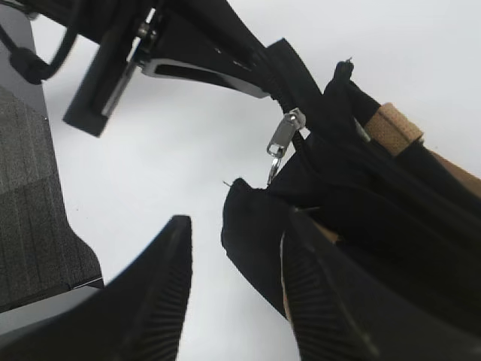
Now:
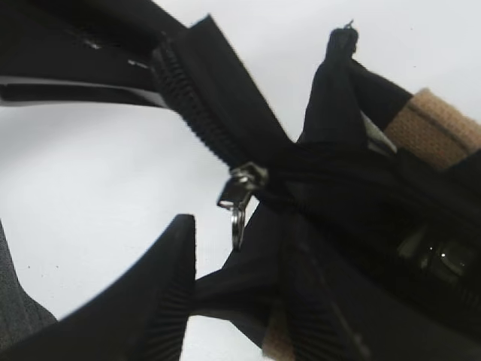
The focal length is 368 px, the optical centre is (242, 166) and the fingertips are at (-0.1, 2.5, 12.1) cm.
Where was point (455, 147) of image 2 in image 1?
[402, 139]
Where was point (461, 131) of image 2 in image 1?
[405, 129]
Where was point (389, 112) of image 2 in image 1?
[368, 116]
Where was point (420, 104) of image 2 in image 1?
[384, 110]
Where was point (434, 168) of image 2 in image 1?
[390, 153]
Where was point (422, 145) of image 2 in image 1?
[385, 138]
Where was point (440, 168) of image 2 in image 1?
[393, 153]
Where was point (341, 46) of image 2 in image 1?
[343, 72]
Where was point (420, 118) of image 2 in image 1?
[384, 120]
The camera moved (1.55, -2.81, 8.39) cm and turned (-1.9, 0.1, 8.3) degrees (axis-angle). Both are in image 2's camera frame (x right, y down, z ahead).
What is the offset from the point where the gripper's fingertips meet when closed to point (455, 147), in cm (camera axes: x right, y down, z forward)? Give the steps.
Same point in image 1: (402, 139)
Lens distortion: small
With the camera's turn undone = (402, 139) rotated by (1.9, -0.1, -8.3) degrees = (395, 104)
Disparity in x = 395 - 455 = -60 px
Pixels from centre = 395 - 242 = 153 px
Depth = (focal length · move right - pixels from centre · move ahead) / disparity = (368 · 1.55 - 153 · 8.39) / (-60) = (570.4 - 1283.67) / (-60) = -713.27 / (-60) = 11.9 cm
Right of the camera = (x - centre x) · depth / focal length = (455 - 242) · 11.9 / 368 = 6.9 cm
Down from the camera = (y - centre y) · depth / focal length = (147 - 166) · 11.9 / 368 = -0.6 cm
Offset = (right, down, depth) - fingertips = (6.9, -0.6, 11.9) - (-0.1, 2.5, 12.1) = (7.0, -3.1, -0.2) cm
Is that point where the fingertips would close? no
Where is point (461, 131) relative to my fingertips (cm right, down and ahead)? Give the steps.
Same point in image 1: (405, 129)
Lens distortion: small
With the camera's turn undone = (405, 129) rotated by (1.9, -0.1, -8.3) degrees = (397, 93)
Disparity in x = 397 - 461 = -64 px
Pixels from centre = 397 - 242 = 155 px
Depth = (focal length · move right - pixels from centre · move ahead) / disparity = (368 · 1.55 - 155 · 8.39) / (-64) = (570.4 - 1300.45) / (-64) = -730.05 / (-64) = 11.4 cm
Right of the camera = (x - centre x) · depth / focal length = (461 - 242) · 11.4 / 368 = 6.8 cm
Down from the camera = (y - centre y) · depth / focal length = (131 - 166) · 11.4 / 368 = -1.1 cm
Offset = (right, down, depth) - fingertips = (6.8, -1.1, 11.4) - (-0.1, 2.5, 12.1) = (6.9, -3.6, -0.7) cm
Is that point where the fingertips would close? no
